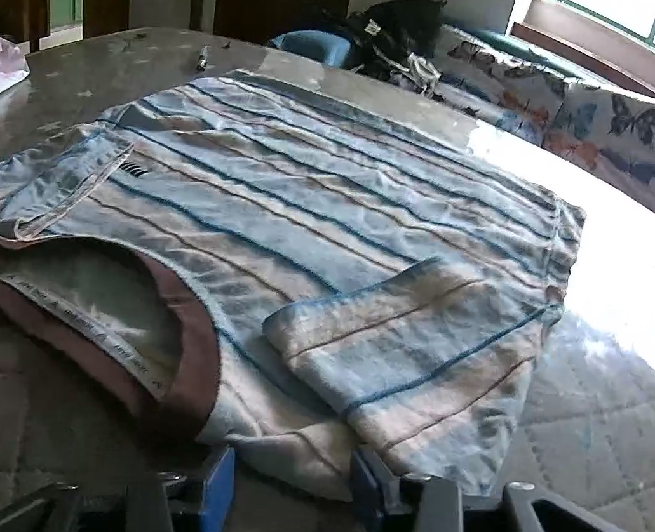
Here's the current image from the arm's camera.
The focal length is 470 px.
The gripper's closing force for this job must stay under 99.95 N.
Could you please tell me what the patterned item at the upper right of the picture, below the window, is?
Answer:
It is a pale fabric item, possibly a cushion, printed with butterflies.
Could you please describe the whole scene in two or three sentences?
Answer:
A striped shirt in light blue and beige, with a brownish collar, lies on a shiny, quilted-looking surface. The dark and blue jaws of a gripper reach in from the bottom edge. Behind the shirt are a butterfly-patterned fabric, some dark clutter and a bright window.
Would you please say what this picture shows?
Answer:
The picture shows a striped shirt lying on a shiny surface in front of a two-jawed gripper.
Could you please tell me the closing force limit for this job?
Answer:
Under 99.95 N.
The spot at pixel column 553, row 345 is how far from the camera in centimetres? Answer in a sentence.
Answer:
Its depth is about 25.7 cm.
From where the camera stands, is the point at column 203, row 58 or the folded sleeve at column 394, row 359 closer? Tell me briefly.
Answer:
Going with the folded sleeve.
